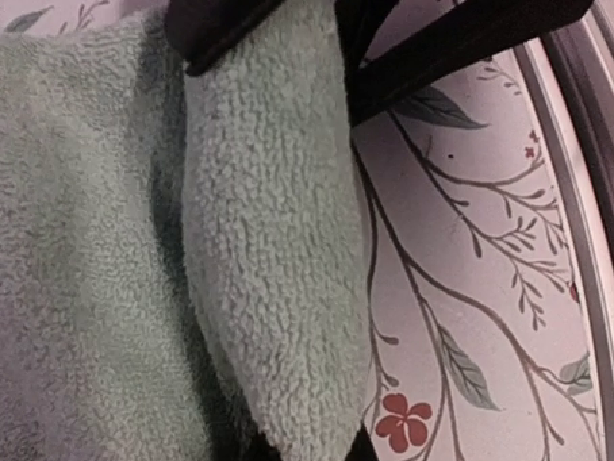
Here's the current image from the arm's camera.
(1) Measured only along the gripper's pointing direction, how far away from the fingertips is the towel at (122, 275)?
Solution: about 0.019 m
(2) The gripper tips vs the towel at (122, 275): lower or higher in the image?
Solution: lower
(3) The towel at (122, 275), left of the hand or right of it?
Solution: left
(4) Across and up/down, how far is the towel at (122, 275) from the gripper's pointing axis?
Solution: left 0.044 m; up 0.027 m
